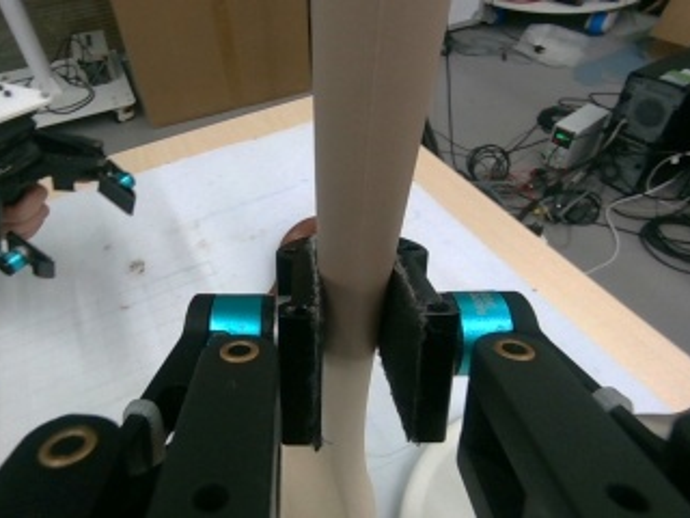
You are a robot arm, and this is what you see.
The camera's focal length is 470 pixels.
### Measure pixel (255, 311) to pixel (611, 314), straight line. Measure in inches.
approx. 17.6 in

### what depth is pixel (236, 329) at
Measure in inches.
approx. 3.2 in

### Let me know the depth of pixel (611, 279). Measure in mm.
approx. 1336 mm

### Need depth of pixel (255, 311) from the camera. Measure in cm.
approx. 8.4 cm

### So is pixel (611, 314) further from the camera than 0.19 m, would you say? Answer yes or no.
yes

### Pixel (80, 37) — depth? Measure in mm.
approx. 2044 mm

